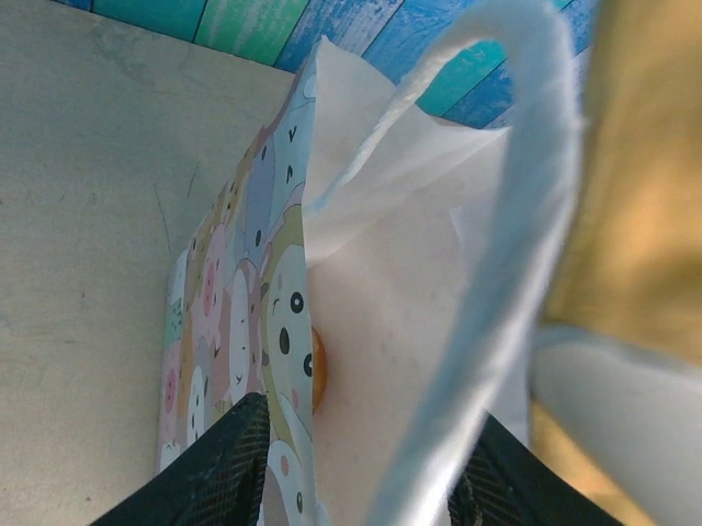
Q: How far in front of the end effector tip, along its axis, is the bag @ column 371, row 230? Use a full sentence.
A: Along the tool axis, the bag @ column 371, row 230 sits beyond the tool tip by 20.3 cm.
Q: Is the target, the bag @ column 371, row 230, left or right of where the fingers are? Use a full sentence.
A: Measured against the claw, the bag @ column 371, row 230 lies right.
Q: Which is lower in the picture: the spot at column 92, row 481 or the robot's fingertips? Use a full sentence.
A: The spot at column 92, row 481 is lower in the picture.
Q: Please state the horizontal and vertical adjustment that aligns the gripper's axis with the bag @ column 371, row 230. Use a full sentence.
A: In the end effector's frame, pointing the fingers straight at the bag @ column 371, row 230 calls for a shift of 1.1 cm to the right and 4.1 cm down.
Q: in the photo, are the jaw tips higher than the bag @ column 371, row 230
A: No.
